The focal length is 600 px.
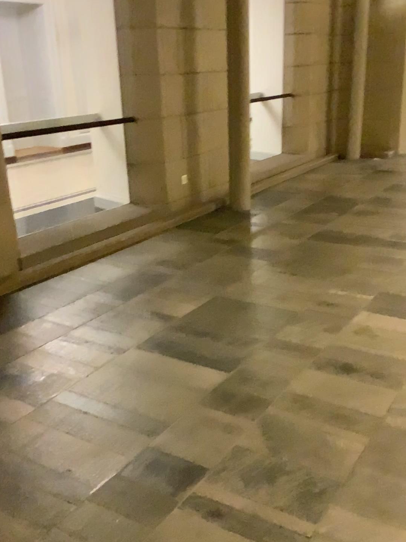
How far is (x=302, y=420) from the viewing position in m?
2.53

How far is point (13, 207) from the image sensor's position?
4.76 metres

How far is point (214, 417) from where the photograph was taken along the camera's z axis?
2.58 metres

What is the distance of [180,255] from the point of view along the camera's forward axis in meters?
4.73

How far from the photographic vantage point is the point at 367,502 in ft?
6.67

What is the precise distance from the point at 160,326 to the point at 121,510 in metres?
1.53

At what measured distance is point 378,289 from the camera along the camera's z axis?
12.8 feet

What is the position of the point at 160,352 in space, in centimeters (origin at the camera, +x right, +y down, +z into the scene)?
(-22, 43, 317)

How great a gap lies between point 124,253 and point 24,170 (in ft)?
3.32

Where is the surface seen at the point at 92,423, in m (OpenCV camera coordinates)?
(-0.47, 0.65, 2.56)

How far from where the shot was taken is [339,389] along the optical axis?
2765mm

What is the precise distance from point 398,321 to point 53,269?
2.44m

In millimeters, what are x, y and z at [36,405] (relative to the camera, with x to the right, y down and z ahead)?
(-747, 605, 2694)

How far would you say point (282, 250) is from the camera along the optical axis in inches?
188

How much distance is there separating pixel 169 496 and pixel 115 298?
1961 millimetres

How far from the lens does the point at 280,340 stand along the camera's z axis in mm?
3258

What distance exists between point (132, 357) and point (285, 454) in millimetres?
1090

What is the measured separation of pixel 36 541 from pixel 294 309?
2.15 metres
